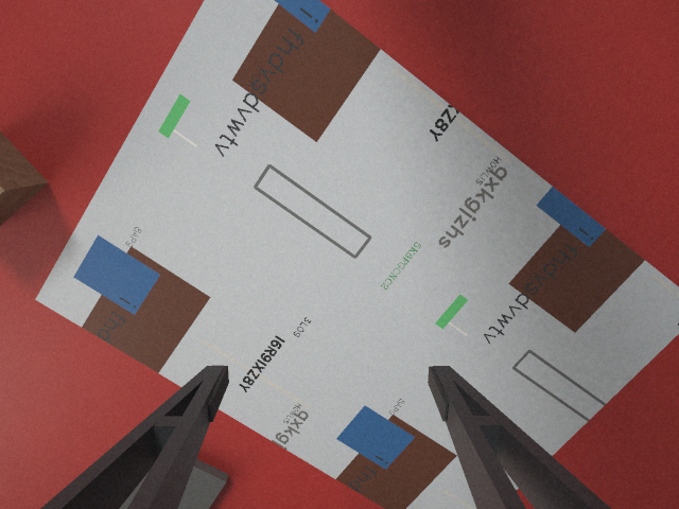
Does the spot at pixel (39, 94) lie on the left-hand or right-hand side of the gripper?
The spot at pixel (39, 94)? left.
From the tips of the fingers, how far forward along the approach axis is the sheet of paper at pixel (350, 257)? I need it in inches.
Estimated 4.5 inches.
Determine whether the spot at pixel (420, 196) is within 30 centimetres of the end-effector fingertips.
yep
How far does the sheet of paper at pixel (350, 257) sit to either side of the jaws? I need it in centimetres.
Just about 1.1 centimetres to the right.
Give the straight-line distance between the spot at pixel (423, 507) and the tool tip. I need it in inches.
The fingertips are 8.1 inches from the spot at pixel (423, 507).
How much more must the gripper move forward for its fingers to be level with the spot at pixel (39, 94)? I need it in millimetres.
About 117 millimetres along the axis.
